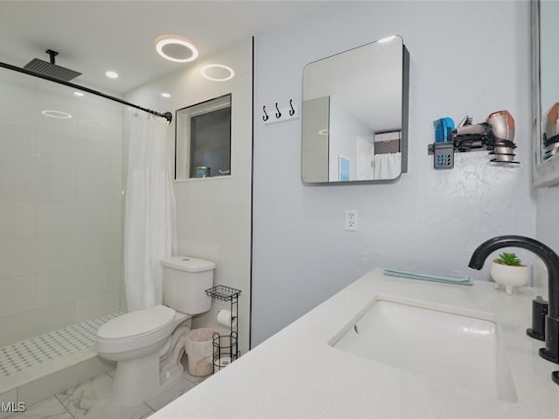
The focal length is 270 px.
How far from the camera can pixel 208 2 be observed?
157cm

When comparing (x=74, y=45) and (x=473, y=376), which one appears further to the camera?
(x=74, y=45)

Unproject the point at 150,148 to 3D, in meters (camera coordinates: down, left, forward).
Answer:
(-0.50, 1.05, 2.20)

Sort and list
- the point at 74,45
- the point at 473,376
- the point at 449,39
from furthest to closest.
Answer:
the point at 74,45 > the point at 449,39 > the point at 473,376

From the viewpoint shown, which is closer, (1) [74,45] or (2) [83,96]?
(1) [74,45]

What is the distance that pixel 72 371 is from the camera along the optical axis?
1.73 metres

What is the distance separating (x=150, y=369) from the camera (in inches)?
66.4

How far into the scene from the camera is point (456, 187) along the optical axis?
123 centimetres

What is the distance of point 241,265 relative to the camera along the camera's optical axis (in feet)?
6.32

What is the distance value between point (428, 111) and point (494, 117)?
0.27 metres

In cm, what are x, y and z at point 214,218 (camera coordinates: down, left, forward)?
(7, 50, 209)

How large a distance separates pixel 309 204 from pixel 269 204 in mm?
293

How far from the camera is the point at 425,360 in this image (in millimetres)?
762

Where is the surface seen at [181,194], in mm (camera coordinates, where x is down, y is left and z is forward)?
(-129, 850, 2334)

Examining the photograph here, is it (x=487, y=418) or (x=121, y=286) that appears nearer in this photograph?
(x=487, y=418)

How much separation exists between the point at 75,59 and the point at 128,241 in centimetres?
154

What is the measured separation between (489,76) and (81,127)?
3010mm

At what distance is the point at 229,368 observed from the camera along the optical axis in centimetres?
50

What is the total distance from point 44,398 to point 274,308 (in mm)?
1477

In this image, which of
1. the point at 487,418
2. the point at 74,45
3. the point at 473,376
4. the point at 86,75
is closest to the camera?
the point at 487,418

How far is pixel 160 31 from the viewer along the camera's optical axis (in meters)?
1.85

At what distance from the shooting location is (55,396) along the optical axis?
5.40 ft

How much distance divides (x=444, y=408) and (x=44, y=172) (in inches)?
116
